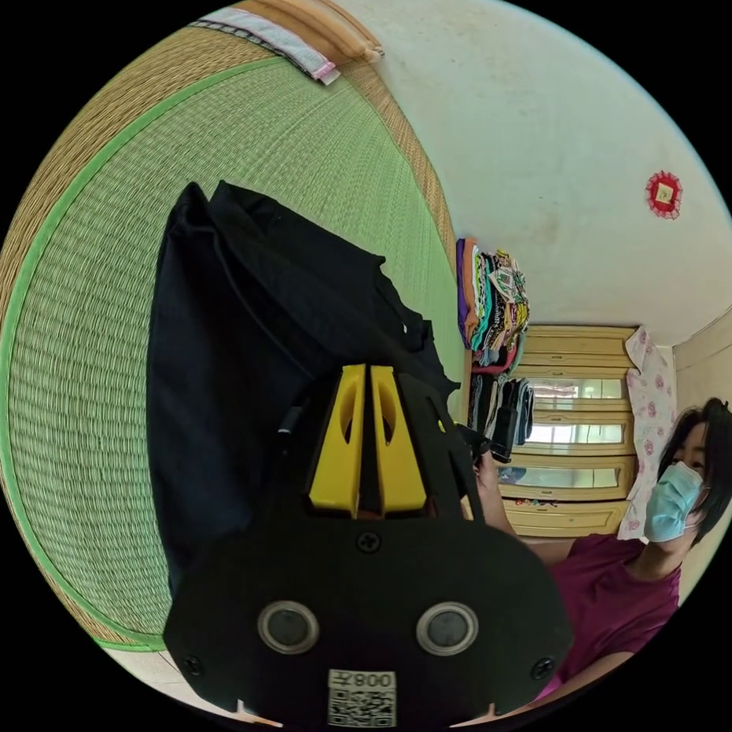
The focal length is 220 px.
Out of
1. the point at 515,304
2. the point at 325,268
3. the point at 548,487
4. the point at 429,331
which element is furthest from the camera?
the point at 548,487

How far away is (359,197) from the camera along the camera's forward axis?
32.5 cm

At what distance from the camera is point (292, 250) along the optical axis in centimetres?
19.9

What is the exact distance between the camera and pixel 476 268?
116.8 centimetres

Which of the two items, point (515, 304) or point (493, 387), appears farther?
point (493, 387)

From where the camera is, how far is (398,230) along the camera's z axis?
0.459 meters

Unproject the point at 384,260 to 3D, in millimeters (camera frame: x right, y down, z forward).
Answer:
(30, -180, 354)

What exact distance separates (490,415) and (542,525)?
5.597ft

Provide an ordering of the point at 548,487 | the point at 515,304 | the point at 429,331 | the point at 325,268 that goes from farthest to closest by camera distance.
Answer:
the point at 548,487
the point at 515,304
the point at 429,331
the point at 325,268

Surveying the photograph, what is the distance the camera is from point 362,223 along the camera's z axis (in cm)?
33.7

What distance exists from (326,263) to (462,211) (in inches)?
50.24

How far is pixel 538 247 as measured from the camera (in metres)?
1.111

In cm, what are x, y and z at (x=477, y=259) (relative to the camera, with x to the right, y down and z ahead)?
(68.7, -67.0, 118.1)

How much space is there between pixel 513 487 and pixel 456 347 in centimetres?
200.9

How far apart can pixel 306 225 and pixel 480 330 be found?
1206mm

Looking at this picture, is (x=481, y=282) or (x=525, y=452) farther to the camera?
(x=525, y=452)

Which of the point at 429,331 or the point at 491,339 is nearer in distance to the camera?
the point at 429,331

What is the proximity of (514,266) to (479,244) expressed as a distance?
0.335 m

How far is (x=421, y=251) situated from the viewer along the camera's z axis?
60.7 centimetres

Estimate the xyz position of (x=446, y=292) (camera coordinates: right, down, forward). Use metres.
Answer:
(0.347, -0.324, 0.898)

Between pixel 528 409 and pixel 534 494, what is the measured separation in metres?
1.132

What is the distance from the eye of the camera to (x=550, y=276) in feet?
4.413

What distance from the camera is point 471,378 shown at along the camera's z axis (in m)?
1.854
